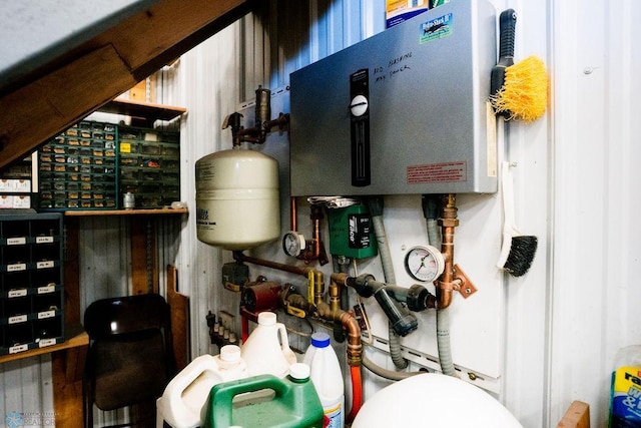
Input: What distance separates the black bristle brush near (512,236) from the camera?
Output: 78.2 cm
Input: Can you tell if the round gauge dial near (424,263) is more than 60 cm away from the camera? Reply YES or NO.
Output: YES
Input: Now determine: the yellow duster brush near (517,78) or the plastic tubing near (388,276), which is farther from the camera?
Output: The plastic tubing
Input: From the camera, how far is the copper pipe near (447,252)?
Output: 83.6 cm
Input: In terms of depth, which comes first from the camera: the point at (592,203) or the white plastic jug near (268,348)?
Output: The point at (592,203)
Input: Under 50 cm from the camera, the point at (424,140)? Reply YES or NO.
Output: NO
